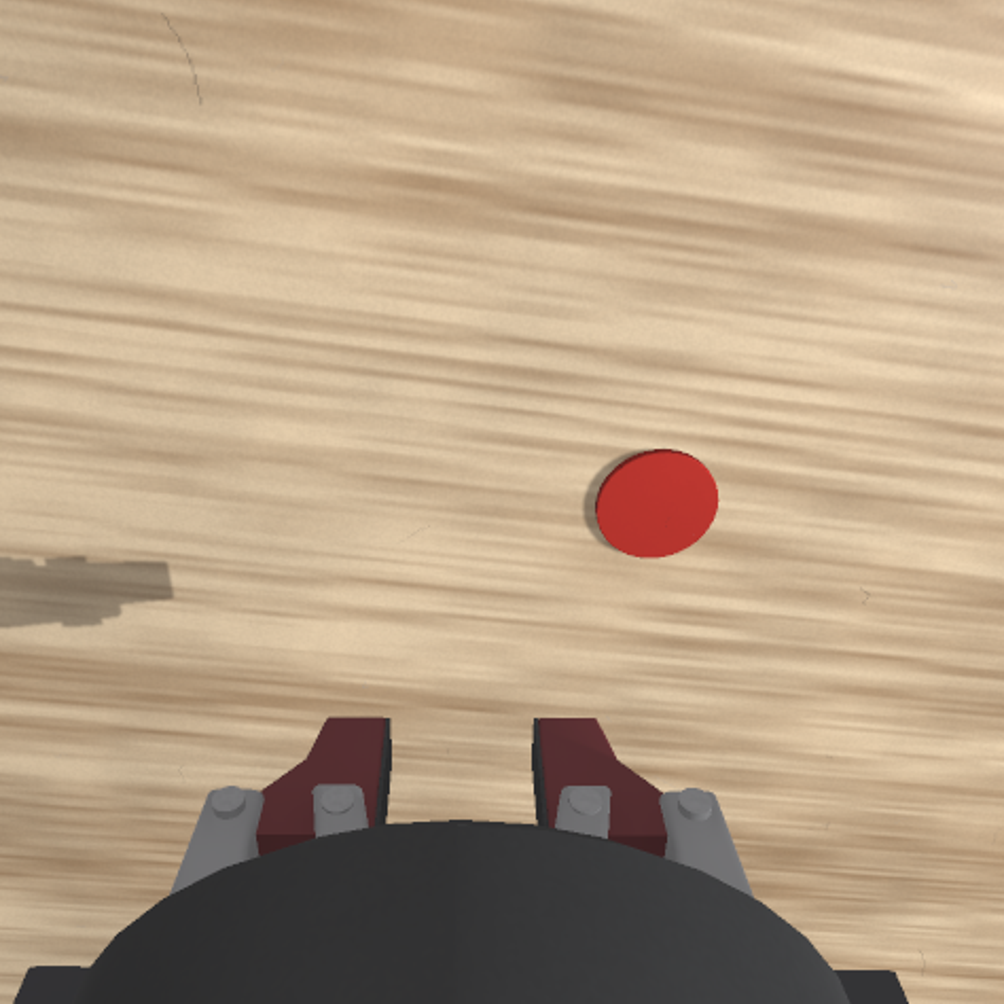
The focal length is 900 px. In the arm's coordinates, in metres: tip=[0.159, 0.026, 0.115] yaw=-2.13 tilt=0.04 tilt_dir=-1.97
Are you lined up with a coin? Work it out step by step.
Coin: pixel (657, 503)
Going straight down, the gripper lands at: (452, 550)
Gap right in the image ~ 0.043 m
Gap up in the image ~ 0.013 m
Image right, in the arm's axes = (cos(yaw), sin(yaw)) = (cos(-2.13), sin(-2.13)) = (-0.531, -0.848)
Image up, in the arm's axes = (-sin(yaw), cos(yaw)) = (0.848, -0.531)
Move = gap right * image right + gap up * image up = 0.043 * (-0.531, -0.848) + 0.013 * (0.848, -0.531) = (-0.012, -0.043) m
Goal = tip + move = (0.159, 0.026) + (-0.012, -0.043) = (0.147, -0.017) m
Distance to move = sqrt((-0.012)**2 + (-0.043)**2) = 0.045 m
Lined up (within 0.02 m)? 0.045 >= 0.02, so no
